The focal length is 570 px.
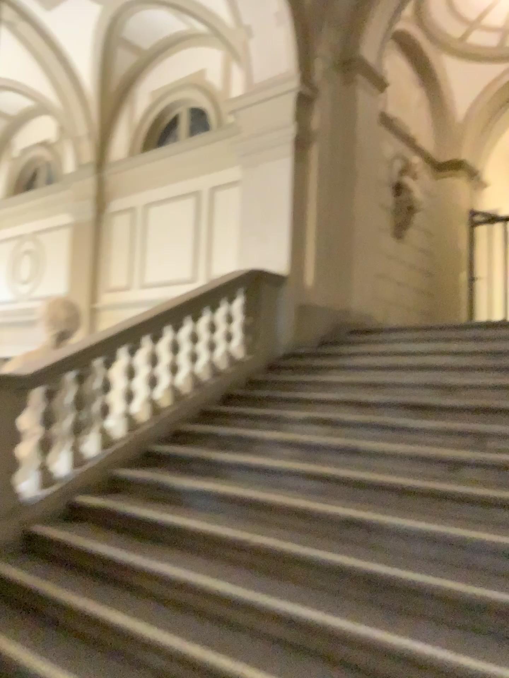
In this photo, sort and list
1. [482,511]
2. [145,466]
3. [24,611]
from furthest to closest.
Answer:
1. [145,466]
2. [24,611]
3. [482,511]

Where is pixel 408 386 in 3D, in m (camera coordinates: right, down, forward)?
(1.20, 0.39, 4.50)

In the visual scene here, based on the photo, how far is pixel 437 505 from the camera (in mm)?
2957

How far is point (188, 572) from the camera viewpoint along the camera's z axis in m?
2.84

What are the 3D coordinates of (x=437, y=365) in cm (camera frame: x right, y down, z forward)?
(153, 24, 483)

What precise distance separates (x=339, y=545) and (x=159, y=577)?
92 centimetres

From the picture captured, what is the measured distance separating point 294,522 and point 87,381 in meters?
1.95

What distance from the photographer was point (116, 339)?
446 centimetres

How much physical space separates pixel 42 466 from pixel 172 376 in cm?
139

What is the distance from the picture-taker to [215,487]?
357 cm

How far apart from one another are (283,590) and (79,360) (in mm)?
2361

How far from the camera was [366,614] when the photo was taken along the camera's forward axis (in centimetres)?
236

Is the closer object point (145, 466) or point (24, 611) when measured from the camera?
point (24, 611)

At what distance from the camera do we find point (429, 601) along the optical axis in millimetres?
2408

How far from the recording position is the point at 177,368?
4988 millimetres

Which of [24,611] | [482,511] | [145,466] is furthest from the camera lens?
[145,466]

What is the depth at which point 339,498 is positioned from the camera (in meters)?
3.28

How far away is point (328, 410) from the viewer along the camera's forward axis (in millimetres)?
4414

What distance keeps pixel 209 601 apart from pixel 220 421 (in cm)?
217

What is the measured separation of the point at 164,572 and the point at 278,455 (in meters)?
1.23

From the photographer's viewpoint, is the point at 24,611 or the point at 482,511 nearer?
the point at 482,511

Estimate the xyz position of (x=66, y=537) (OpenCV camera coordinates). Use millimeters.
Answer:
(-1094, 1160, 3314)
